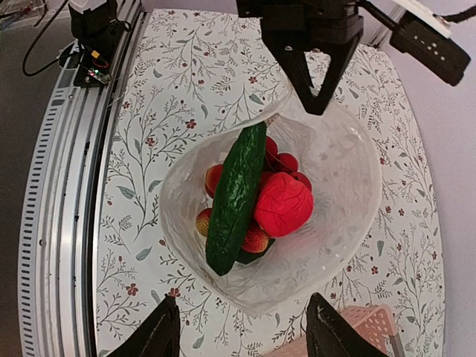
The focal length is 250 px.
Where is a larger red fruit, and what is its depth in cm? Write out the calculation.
Location: (285, 206)
Edges: (263, 228), (301, 183)
Span in pixels = √((301 − 263)² + (228 − 183)²) = 59 px
Real span ≈ 6.0 cm
Distance from the camera = focal length × real span / span in pixels = 250 × 6.0 / 59 = 25.4 cm
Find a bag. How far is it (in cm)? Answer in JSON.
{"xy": [335, 152], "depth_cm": 20.8}
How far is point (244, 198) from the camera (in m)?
0.240
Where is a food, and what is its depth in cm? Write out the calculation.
Location: (236, 189)
Edges: (214, 193), (255, 201)
Span in pixels = √((255 − 214)² + (201 − 193)²) = 42 px
Real span ≈ 4.1 cm
Distance from the camera = focal length × real span / span in pixels = 250 × 4.1 / 42 = 24.4 cm
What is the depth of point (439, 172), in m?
0.489
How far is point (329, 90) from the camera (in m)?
0.176
